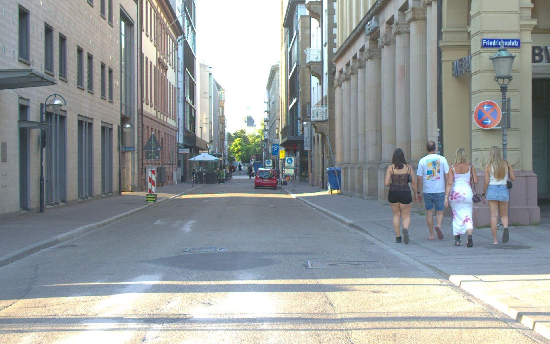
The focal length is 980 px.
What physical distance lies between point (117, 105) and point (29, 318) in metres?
37.1

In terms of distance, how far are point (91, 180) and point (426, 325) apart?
31.9 meters

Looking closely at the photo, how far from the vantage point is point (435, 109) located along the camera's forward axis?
2852cm

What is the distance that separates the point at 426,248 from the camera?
1683 cm

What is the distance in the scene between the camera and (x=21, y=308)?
10.1 m

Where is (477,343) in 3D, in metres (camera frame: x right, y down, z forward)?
(1.66, 1.42, 8.00)

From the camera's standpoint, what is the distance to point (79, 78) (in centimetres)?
3591

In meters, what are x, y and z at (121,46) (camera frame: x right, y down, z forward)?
(-7.33, -5.85, 47.52)

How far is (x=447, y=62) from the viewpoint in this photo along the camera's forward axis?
2478 cm

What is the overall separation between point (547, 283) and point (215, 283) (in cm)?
394

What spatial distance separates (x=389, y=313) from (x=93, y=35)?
103 feet

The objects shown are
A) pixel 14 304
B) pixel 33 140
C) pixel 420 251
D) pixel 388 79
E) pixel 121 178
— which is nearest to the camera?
pixel 14 304

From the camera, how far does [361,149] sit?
149 ft

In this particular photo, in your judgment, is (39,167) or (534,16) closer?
(534,16)

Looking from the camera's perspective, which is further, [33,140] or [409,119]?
[409,119]

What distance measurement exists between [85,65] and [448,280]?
27.2 m

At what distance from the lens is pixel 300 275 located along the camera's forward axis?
12.7 m

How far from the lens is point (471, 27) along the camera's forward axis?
2461 centimetres

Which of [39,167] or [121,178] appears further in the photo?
[121,178]

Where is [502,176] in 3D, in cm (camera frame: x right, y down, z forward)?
(391, 14, 1674)

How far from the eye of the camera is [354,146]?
4859cm

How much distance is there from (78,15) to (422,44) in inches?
543

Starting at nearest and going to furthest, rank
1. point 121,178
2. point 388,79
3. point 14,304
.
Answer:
point 14,304, point 388,79, point 121,178
